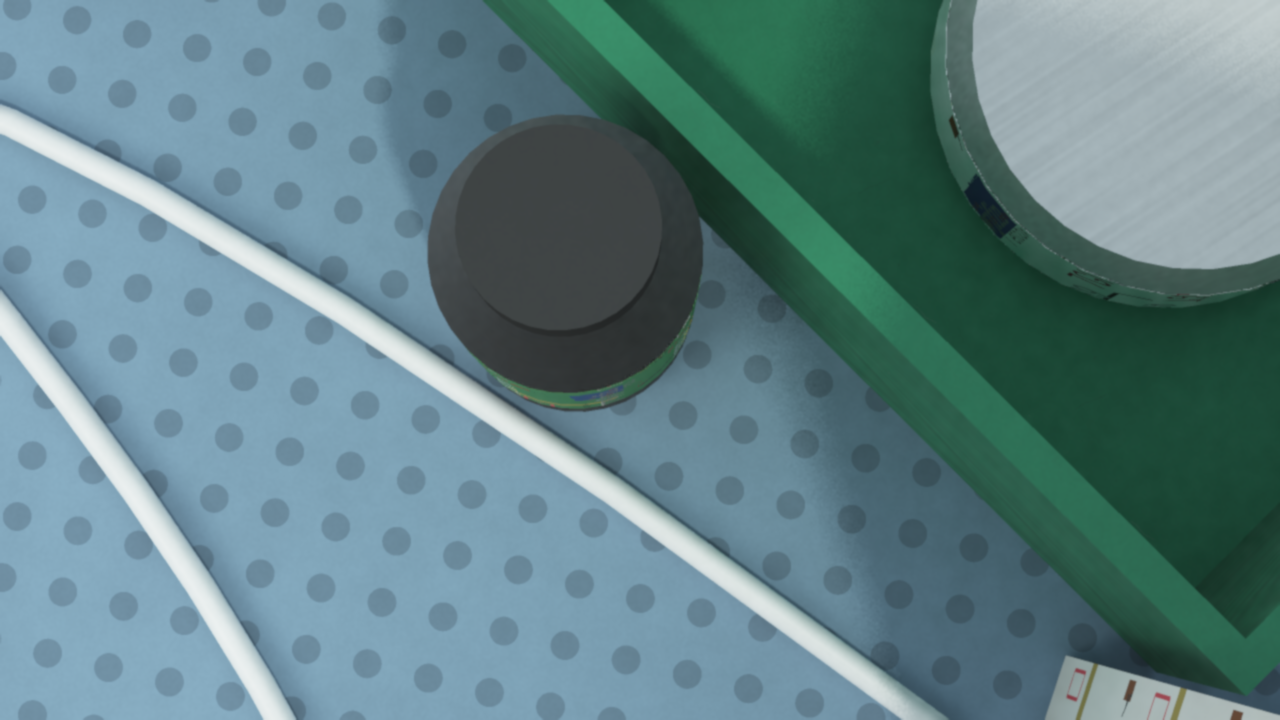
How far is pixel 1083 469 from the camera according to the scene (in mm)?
498

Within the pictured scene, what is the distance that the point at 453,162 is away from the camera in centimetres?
50.5

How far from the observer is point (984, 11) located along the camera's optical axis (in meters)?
0.468

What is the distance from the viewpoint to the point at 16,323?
49.8 centimetres

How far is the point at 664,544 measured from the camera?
0.497m

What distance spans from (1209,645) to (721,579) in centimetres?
10.3

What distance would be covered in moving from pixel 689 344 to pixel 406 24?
0.080 meters

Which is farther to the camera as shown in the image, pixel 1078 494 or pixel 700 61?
pixel 700 61

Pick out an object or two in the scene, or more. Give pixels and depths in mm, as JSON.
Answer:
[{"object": "bottle", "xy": [567, 260], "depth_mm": 393}]

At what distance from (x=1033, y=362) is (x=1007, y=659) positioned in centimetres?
5.5

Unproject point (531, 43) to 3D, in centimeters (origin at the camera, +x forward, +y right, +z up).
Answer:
(49.8, -2.0, 5.8)

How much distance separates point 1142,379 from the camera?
49.9cm

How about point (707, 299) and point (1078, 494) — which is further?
point (707, 299)

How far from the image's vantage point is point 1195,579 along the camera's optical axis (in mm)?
496

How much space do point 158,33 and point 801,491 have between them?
0.147 meters

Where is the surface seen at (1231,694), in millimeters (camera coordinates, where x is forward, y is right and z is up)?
(498, 108, -61)

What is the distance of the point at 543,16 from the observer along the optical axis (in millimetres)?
452
